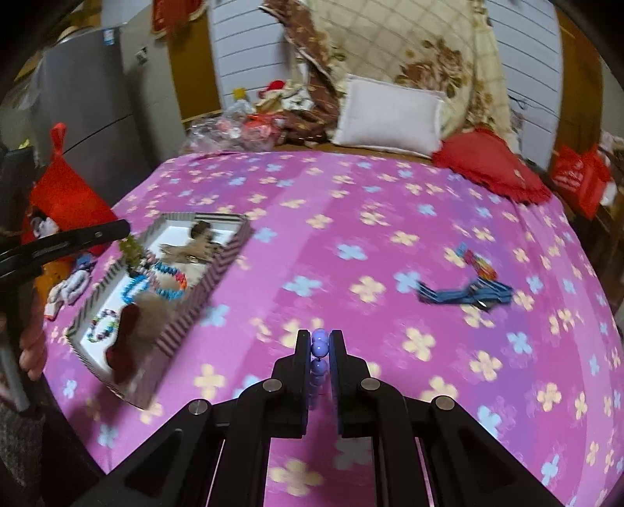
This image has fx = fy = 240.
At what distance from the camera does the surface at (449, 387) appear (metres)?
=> 0.205
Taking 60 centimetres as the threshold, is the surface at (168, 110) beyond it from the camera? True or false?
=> True.
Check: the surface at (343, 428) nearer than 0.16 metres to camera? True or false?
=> True.
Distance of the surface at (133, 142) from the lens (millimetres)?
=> 980
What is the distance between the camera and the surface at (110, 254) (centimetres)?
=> 41.6
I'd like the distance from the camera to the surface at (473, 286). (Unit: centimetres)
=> 27.8
